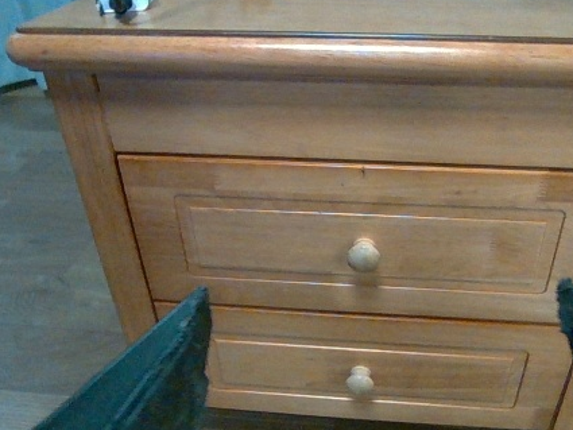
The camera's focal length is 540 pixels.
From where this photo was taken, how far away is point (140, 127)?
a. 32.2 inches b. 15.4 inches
b.
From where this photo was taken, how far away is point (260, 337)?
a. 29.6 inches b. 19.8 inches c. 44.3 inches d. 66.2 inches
b.
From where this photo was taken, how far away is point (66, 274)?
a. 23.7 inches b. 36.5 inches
b.
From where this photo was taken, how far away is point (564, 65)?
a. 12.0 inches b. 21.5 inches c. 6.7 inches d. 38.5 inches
a.
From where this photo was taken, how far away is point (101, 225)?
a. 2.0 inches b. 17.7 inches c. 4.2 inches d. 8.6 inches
b.
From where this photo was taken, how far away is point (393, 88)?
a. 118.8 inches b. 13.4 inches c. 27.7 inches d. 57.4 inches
b.
